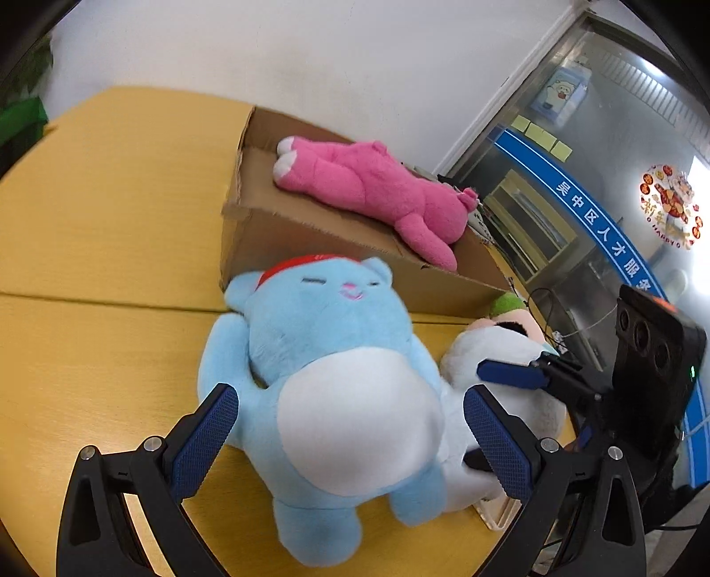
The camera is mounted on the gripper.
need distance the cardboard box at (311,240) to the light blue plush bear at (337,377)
Roughly 11 cm.

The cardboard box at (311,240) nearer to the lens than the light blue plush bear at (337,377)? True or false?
false

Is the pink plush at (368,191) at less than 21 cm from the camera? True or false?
false

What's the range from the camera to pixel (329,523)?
Around 11 cm.

